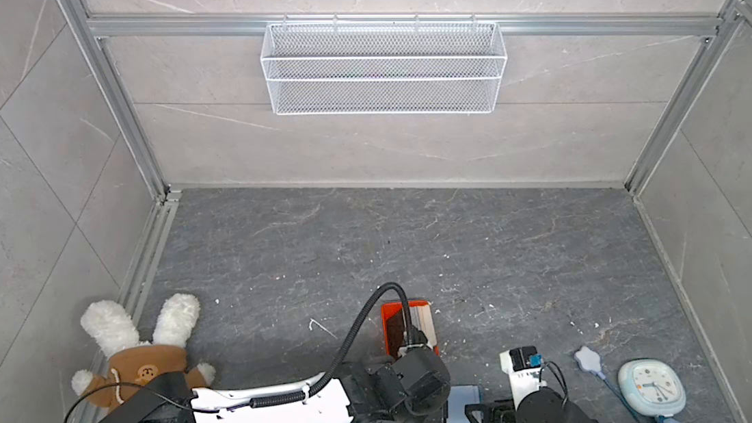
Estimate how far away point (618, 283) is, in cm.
106.2
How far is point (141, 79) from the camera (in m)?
1.04
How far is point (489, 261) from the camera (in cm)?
109.6
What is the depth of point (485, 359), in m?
0.95
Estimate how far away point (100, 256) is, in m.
1.02
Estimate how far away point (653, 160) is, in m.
1.20
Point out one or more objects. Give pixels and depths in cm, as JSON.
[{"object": "blue toy figure", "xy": [588, 360], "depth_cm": 93.1}]
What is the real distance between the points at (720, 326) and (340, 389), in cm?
84.3
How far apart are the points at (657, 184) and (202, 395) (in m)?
1.18
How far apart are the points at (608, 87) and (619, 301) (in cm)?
45.2
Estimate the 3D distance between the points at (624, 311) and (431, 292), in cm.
39.4
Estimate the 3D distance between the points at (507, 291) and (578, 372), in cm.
20.7
